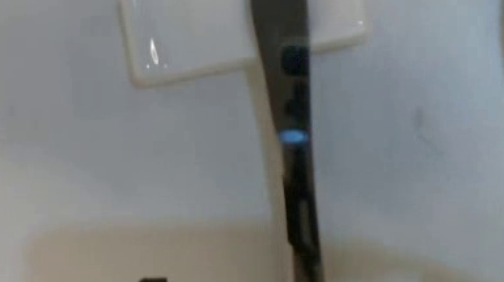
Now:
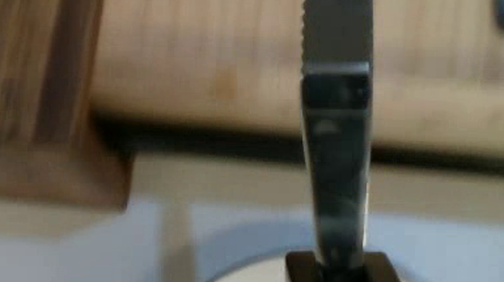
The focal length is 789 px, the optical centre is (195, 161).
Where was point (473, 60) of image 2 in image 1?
out of view
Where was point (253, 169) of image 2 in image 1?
out of view
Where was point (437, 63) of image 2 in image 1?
out of view
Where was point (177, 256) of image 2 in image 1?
out of view
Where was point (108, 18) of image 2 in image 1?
out of view
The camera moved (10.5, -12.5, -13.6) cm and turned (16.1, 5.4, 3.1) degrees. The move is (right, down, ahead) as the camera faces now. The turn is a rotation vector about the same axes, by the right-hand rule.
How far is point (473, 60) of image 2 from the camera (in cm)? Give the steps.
Same point in image 1: out of view, so can't triangulate
Depth ≈ 40.9 cm
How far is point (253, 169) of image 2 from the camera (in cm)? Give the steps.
Same point in image 1: out of view, so can't triangulate
Depth ≈ 41.7 cm
